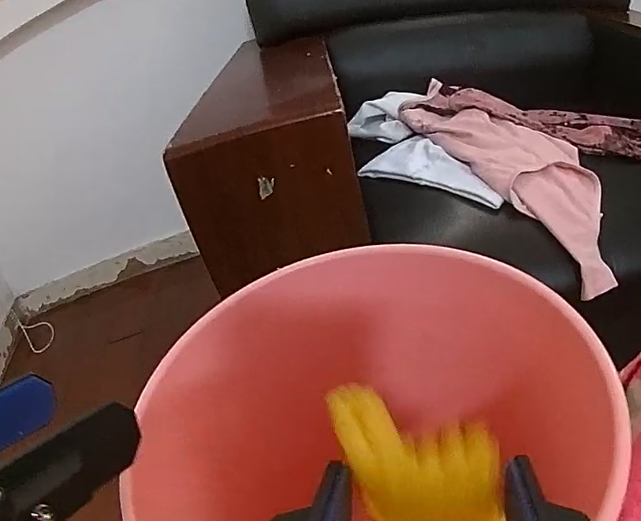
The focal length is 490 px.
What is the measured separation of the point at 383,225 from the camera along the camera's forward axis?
596 mm

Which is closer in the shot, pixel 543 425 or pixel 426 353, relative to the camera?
pixel 543 425

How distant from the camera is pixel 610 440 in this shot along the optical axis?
0.478ft

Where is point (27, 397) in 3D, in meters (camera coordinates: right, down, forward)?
(-0.101, 0.039, 0.137)

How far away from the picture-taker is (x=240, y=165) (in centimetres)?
46.0

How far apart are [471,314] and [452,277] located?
24mm

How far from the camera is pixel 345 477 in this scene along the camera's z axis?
10.6 cm

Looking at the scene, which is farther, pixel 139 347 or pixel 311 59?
pixel 139 347

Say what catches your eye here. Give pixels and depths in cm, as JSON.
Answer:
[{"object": "blurred yellow crinkled wrapper", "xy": [426, 497], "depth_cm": 9.3}, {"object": "round pink plastic bin", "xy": [378, 332], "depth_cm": 29.2}]

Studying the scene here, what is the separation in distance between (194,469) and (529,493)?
196 millimetres

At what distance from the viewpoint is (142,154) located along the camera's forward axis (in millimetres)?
1224

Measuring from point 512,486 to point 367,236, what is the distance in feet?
1.398

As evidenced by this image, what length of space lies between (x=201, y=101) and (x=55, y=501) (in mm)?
588

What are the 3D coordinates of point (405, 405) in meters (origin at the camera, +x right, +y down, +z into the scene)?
(0.057, 0.099, 0.317)

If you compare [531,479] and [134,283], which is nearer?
[531,479]

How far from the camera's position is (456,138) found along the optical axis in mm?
669

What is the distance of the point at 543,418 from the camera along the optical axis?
21.8cm

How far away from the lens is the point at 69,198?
1.267m
